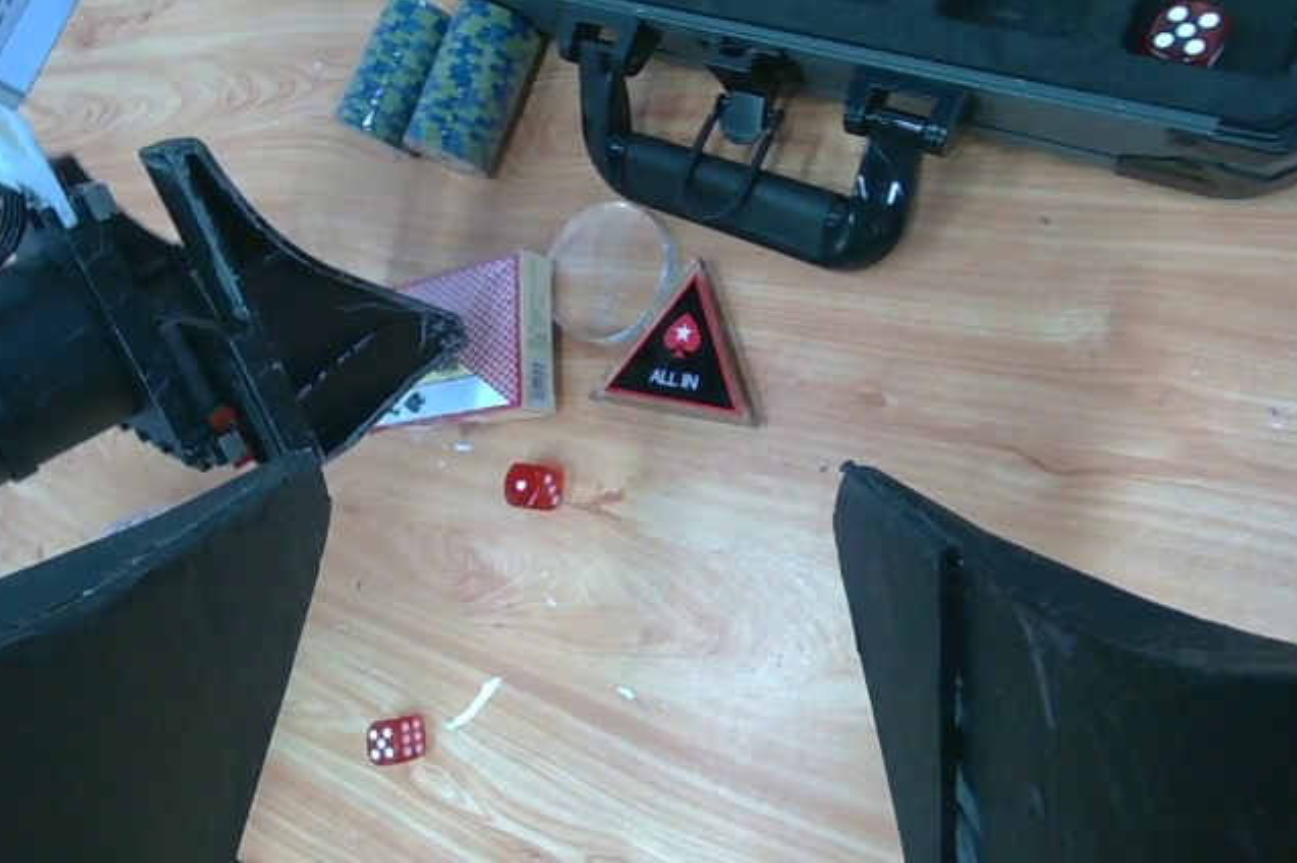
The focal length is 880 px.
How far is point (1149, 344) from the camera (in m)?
0.262
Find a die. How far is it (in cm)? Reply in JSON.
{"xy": [1188, 33], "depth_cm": 22.9}
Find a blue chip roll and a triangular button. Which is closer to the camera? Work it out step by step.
Blue chip roll: at (396, 64), depth ≈ 39.5 cm
Triangular button: at (677, 375), depth ≈ 33.0 cm
Compare the depths: 33.0 < 39.5
Answer: triangular button
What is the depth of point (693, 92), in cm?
35.6
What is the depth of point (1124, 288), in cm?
26.8
